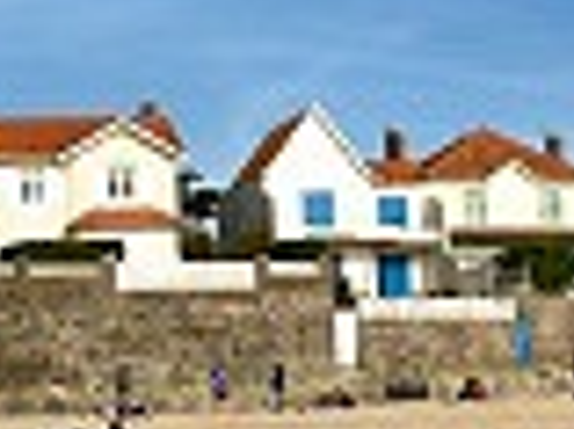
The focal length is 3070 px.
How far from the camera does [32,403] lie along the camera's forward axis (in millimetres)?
41608

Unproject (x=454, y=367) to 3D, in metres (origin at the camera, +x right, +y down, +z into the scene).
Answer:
(2.41, 2.21, 44.54)

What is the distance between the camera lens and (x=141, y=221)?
54610 millimetres

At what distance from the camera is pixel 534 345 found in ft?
152

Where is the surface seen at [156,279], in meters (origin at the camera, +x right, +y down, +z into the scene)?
(-1.84, 0.92, 42.80)

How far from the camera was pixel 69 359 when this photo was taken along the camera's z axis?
4189 centimetres

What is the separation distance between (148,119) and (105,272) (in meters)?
15.0

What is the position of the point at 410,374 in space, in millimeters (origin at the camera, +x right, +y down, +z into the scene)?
(1756, 2295, 44047)

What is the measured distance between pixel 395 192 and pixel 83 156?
21.8ft

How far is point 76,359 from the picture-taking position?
138 feet

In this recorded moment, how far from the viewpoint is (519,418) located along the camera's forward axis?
36603 mm

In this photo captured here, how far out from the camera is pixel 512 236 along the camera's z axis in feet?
192

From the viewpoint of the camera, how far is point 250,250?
173 ft

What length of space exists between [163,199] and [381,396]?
576 inches

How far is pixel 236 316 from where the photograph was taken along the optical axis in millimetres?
42979

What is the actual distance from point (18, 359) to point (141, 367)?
171 centimetres
